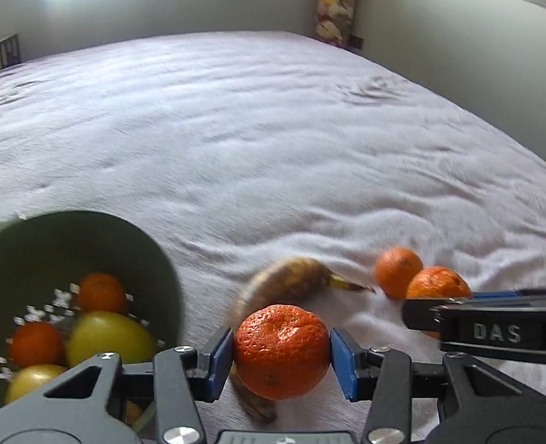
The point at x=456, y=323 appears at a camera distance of 0.12 meters.
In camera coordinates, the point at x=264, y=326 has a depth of 0.14 meters.
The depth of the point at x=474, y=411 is 0.06 meters.
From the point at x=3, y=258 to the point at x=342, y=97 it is 0.71 meters.
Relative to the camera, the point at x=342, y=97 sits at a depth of 0.75 meters.
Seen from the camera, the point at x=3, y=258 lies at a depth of 0.22 meters.
